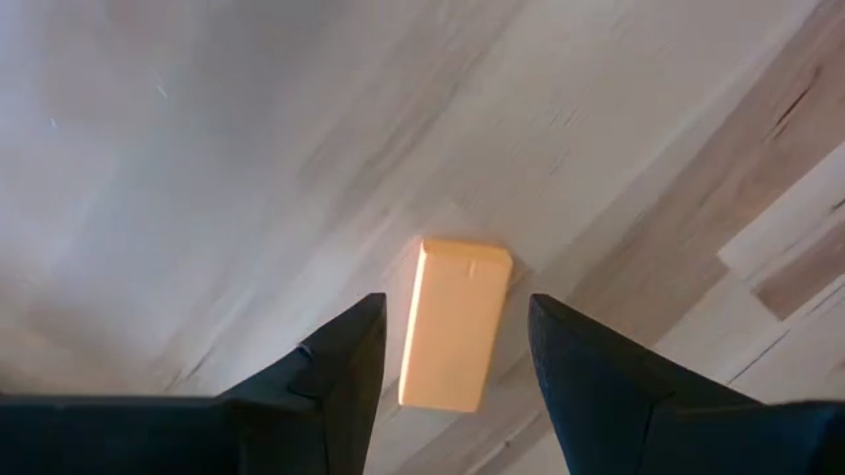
The estimated width of the pale orange-yellow bar block is 2.9 centimetres.
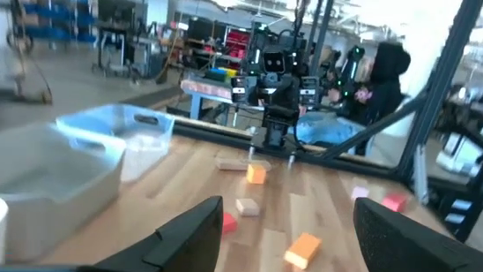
The estimated width of the orange block seen at <300, 254> is 3.2 centimetres.
